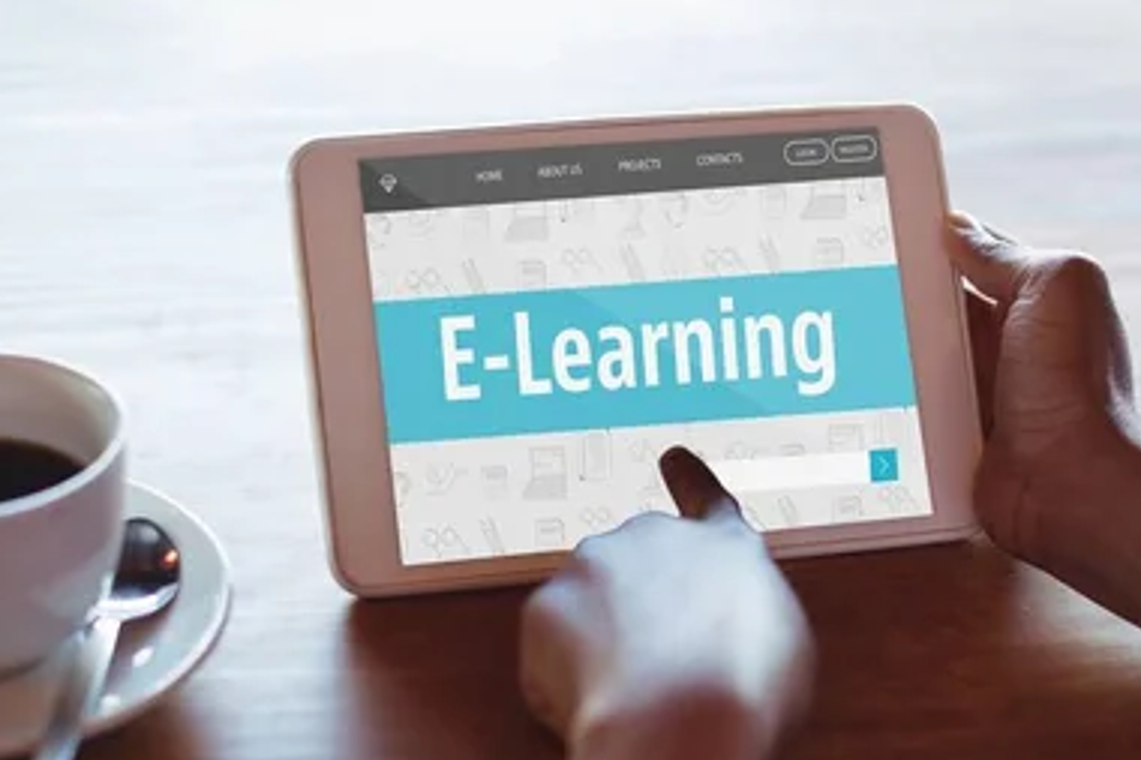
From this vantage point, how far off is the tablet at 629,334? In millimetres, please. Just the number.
1006

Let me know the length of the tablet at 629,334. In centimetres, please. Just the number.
20.2

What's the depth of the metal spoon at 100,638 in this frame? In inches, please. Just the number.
36.8

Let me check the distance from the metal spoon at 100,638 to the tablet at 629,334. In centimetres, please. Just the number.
19.0

